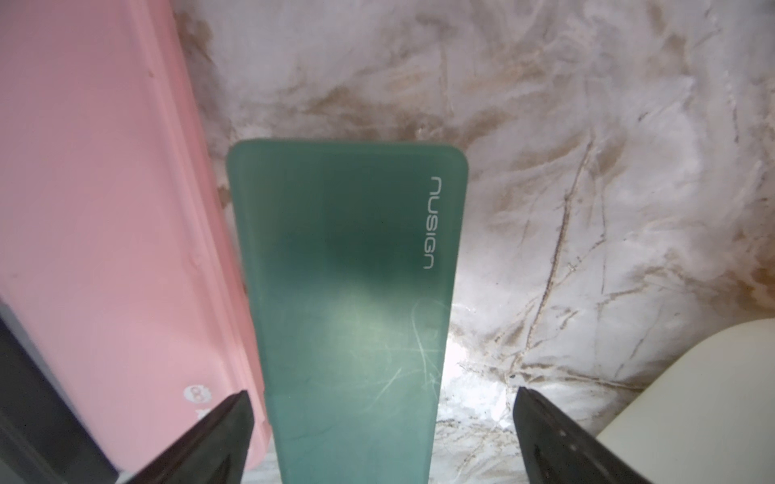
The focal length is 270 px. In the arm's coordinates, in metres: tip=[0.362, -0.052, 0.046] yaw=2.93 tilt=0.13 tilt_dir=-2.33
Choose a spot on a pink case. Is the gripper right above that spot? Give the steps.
Pink case: pixel (122, 291)
Where the gripper would land: (381, 383)
Gap right in the picture: about -0.089 m
Gap up in the picture: about 0.037 m
Picture right, in the arm's axes = (cos(yaw), sin(yaw)) = (cos(2.93), sin(2.93)) = (-0.978, 0.210)
Picture up, in the arm's axes = (-sin(yaw), cos(yaw)) = (-0.210, -0.978)
Move = gap right * picture right + gap up * picture up = -0.089 * (-0.978, 0.210) + 0.037 * (-0.210, -0.978) = (0.079, -0.055) m
New position = tip + move = (0.362, -0.052) + (0.079, -0.055) = (0.441, -0.107) m
Distance to move = sqrt(0.079^2 + (-0.055)^2) = 0.096 m
Lined up (within 0.02 m)? 0.096 >= 0.02, so no
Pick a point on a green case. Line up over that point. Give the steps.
Green case: pixel (348, 212)
Where the gripper would land: (381, 383)
Gap right in the picture: about -0.009 m
Gap up in the picture: about 0.062 m
Picture right, in the arm's axes = (cos(yaw), sin(yaw)) = (cos(2.93), sin(2.93)) = (-0.978, 0.210)
Picture up, in the arm's axes = (-sin(yaw), cos(yaw)) = (-0.210, -0.978)
Move = gap right * picture right + gap up * picture up = -0.009 * (-0.978, 0.210) + 0.062 * (-0.210, -0.978) = (-0.004, -0.063) m
New position = tip + move = (0.362, -0.052) + (-0.004, -0.063) = (0.358, -0.115) m
Distance to move = sqrt((-0.004)^2 + (-0.063)^2) = 0.063 m
Lined up to begin with (within 0.02 m)? 0.063 >= 0.02, so no
